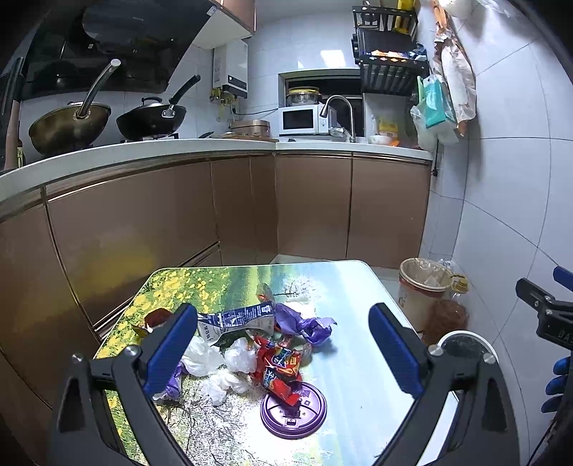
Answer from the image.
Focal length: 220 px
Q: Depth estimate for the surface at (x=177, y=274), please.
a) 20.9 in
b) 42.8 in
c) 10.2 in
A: a
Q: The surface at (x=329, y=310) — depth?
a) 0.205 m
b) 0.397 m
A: b
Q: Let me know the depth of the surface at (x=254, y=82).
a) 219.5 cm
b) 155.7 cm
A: b
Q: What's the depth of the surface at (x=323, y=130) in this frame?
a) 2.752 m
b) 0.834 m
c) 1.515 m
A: c
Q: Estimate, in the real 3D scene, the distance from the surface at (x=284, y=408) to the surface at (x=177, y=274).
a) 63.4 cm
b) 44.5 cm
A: b
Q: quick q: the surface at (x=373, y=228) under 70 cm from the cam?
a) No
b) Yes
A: a
